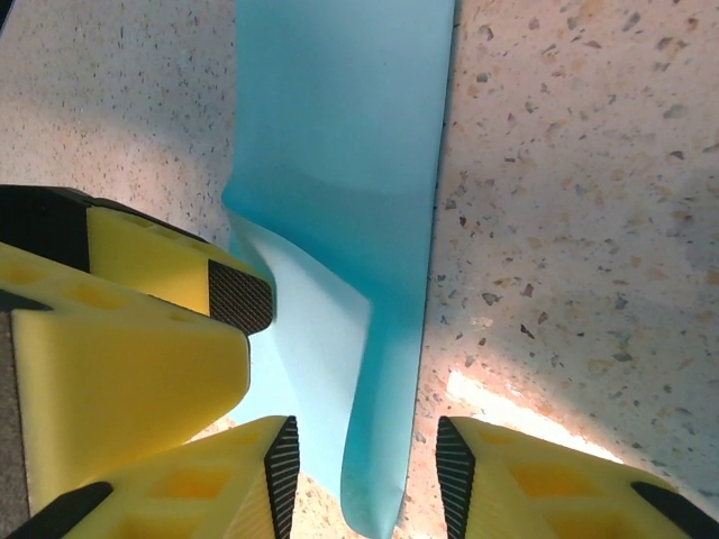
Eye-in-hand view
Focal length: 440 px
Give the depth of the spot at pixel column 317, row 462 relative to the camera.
16.0 centimeters
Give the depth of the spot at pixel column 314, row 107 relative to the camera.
14.5 centimeters
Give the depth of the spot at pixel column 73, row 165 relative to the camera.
28.5 centimeters
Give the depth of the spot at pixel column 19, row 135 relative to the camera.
35.3 centimeters
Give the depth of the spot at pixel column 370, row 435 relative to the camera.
14.1 centimeters
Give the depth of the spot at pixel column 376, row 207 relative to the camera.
13.2 centimeters
